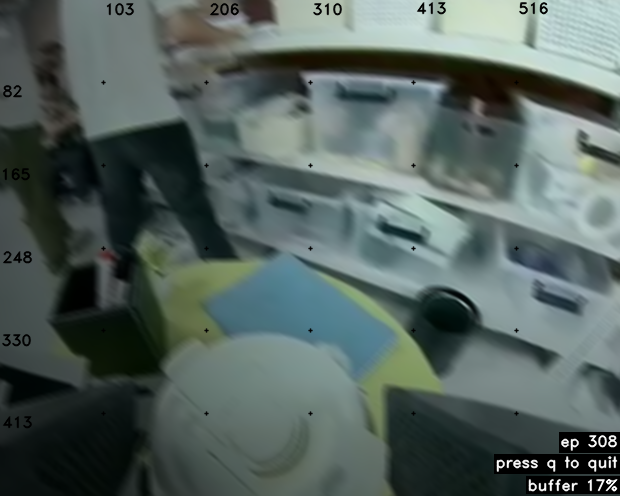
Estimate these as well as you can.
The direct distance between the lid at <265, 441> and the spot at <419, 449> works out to 0.051 m.
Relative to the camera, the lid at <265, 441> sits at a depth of 0.088 m.
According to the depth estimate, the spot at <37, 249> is 1.531 m from the camera.
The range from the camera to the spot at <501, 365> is 1.052 m.
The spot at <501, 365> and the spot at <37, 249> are 2.837 m apart.
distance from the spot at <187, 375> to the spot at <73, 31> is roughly 1.108 m
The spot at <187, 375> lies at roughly 0.099 m from the camera.
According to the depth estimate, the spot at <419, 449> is 0.068 m from the camera.
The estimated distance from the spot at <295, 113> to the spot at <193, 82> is 0.438 m.
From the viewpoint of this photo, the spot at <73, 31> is 0.584 m away.
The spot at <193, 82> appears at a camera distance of 1.007 m.
